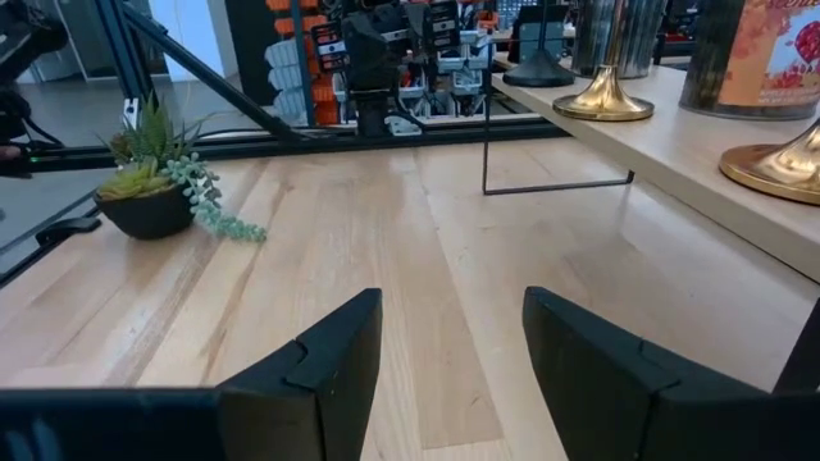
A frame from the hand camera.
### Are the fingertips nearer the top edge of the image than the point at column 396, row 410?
yes

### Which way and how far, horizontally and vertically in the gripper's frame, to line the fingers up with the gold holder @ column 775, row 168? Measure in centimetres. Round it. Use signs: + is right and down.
(14, -2)

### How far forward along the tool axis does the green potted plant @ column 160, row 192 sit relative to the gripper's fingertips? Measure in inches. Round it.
13

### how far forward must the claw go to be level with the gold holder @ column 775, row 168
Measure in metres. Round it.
0.07

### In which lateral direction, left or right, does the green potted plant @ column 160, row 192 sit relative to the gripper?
left

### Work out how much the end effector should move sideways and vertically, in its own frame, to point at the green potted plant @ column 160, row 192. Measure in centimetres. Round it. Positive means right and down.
(-28, 5)

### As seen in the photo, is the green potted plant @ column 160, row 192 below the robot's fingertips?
no

